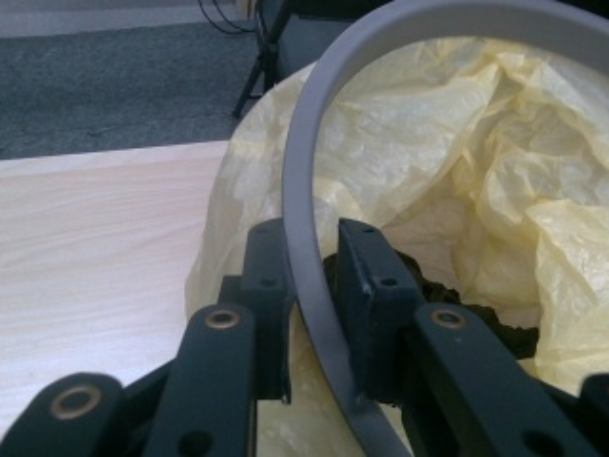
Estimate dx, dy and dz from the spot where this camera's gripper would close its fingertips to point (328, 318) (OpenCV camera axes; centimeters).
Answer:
(0.4, 1.2, -2.3)

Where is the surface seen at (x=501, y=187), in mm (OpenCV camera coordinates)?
(93, -19, 204)

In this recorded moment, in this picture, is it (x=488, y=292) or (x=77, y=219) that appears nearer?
(x=488, y=292)

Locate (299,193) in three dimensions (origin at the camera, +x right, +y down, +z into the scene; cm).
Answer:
(-0.1, -0.9, 10.4)

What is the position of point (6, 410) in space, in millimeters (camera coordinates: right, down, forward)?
(-226, 138, 294)

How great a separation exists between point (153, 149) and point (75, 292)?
0.165 meters

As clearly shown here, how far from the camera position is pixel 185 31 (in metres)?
1.423

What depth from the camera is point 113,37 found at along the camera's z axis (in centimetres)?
135.4

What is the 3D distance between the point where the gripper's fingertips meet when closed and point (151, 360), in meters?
0.271

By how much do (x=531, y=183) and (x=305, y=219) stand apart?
14.5cm

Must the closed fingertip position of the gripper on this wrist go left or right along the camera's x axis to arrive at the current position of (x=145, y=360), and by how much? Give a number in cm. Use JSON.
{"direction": "left", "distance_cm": 13.2}

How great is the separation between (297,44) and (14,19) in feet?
3.526

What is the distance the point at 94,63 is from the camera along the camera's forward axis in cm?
128.6

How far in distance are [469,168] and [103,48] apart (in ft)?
4.781

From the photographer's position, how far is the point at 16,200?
36.8 centimetres

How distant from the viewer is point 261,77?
1.148 meters

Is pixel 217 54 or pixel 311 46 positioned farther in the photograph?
pixel 217 54

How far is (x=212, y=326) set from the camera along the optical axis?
2.68 inches

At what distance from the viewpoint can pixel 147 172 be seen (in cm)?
40.9

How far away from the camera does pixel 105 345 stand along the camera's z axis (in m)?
0.328

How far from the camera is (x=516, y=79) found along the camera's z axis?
191mm

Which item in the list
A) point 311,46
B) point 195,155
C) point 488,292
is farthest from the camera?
point 311,46

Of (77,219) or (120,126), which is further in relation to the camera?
(120,126)

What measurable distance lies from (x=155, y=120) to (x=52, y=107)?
0.310 m

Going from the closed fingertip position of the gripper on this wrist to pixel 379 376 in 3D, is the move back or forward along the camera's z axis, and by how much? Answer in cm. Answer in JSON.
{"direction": "back", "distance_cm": 3.5}

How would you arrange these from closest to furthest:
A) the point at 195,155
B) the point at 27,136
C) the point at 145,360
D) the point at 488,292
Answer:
1. the point at 488,292
2. the point at 145,360
3. the point at 195,155
4. the point at 27,136

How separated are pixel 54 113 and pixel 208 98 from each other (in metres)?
0.464
